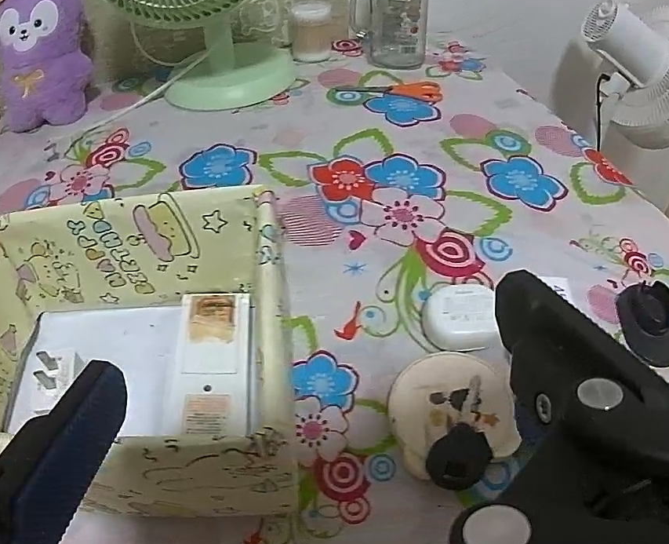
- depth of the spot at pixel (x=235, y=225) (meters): 0.27
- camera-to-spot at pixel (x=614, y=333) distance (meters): 0.30
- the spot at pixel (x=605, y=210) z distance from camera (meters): 0.39
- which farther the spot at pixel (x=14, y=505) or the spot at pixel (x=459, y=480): spot at pixel (x=459, y=480)
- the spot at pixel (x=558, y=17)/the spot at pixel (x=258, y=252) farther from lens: spot at pixel (x=558, y=17)
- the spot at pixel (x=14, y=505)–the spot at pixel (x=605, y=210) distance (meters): 0.46
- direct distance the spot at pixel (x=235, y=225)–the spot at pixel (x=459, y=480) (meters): 0.19
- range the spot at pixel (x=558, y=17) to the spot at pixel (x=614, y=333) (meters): 0.71
